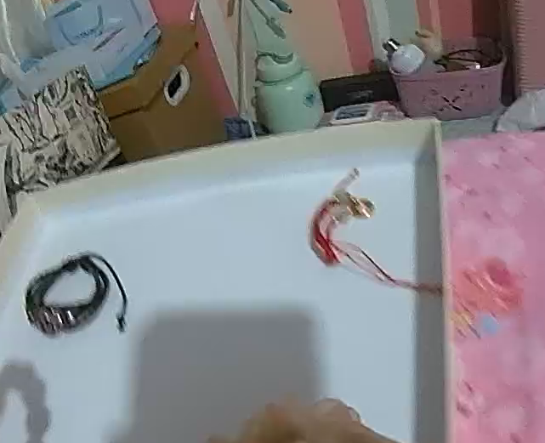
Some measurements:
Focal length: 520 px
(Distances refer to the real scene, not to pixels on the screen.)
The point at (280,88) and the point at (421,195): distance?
roughly 65.5 cm

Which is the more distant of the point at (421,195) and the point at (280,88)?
The point at (280,88) sits farther back.

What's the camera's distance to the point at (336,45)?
Close to 95.0 cm.

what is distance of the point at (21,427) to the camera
Depth: 28.4 cm.

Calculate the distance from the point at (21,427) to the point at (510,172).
34.1 cm

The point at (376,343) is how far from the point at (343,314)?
2.6 cm

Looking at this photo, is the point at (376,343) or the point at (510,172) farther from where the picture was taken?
the point at (510,172)

